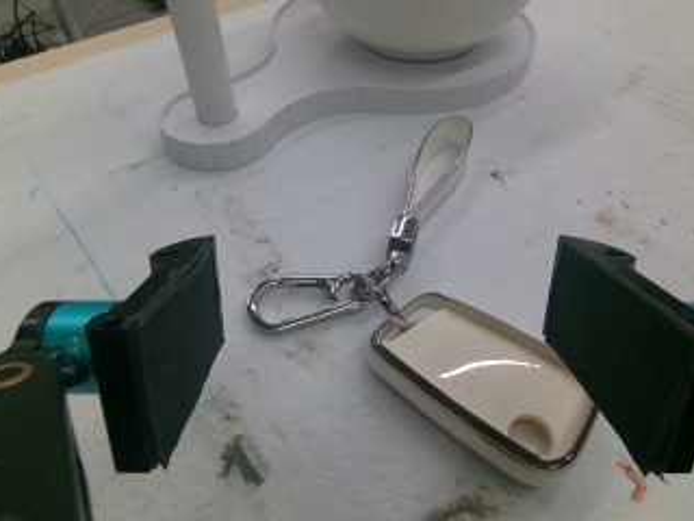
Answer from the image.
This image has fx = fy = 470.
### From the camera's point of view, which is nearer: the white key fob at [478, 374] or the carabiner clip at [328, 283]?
The white key fob.

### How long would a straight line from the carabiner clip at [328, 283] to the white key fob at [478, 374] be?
About 6.3 centimeters.

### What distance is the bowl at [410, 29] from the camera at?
About 24.2 centimeters.

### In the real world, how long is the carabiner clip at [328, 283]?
About 4.3 centimeters.

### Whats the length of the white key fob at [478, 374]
About 5.9 centimeters.

